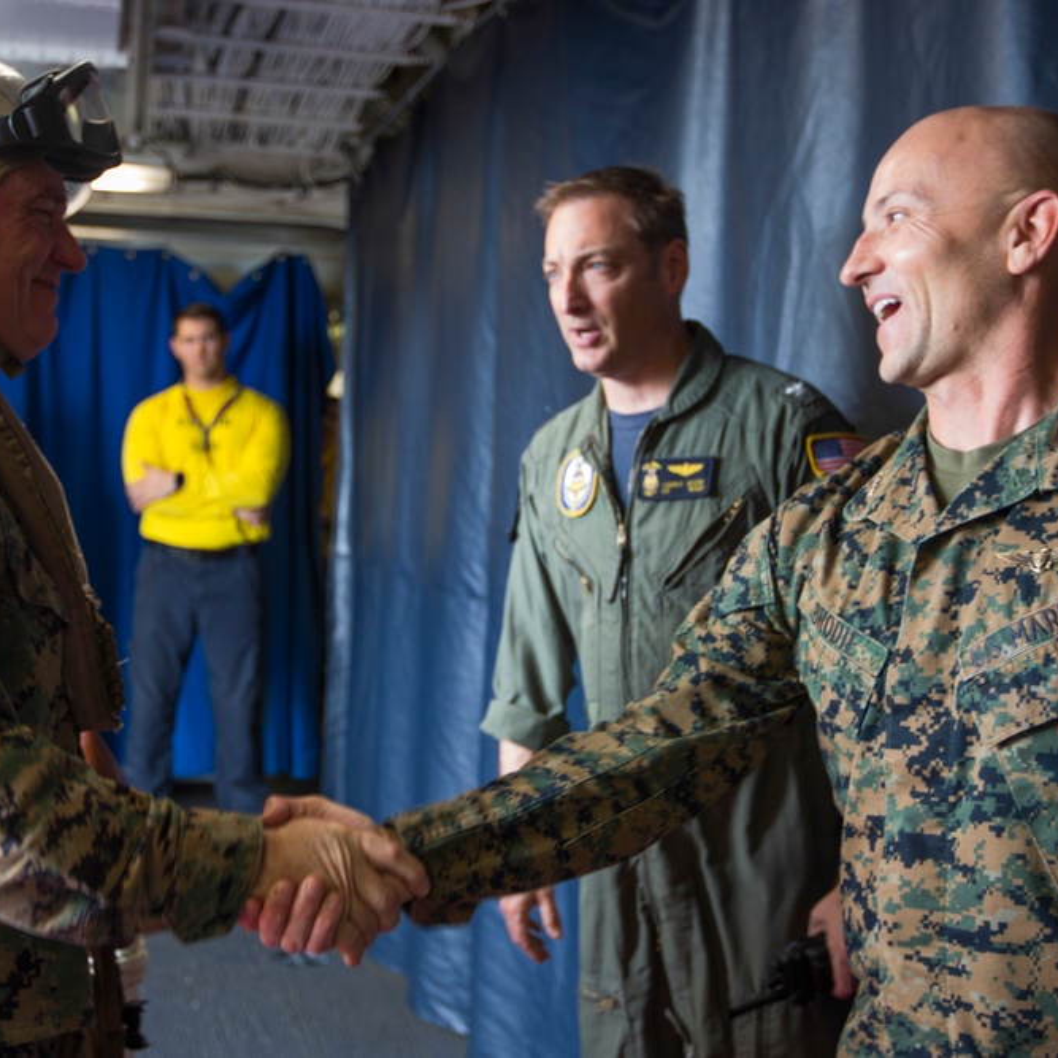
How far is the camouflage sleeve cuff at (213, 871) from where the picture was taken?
The range from the camera to the camouflage sleeve cuff at (213, 871) is 1452 mm.
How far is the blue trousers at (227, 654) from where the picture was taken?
The range from the camera to the blue trousers at (227, 654) is 4230 mm.
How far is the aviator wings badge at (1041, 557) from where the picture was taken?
The range from the camera to the aviator wings badge at (1041, 557) is 1404 mm.
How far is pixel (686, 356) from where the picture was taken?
The range from the camera to pixel (686, 356) is 2100 mm.
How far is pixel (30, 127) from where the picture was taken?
The range from the camera to pixel (30, 127) is 1619 mm.
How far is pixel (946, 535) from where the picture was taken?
The range from the camera to pixel (946, 535) is 1475 mm.
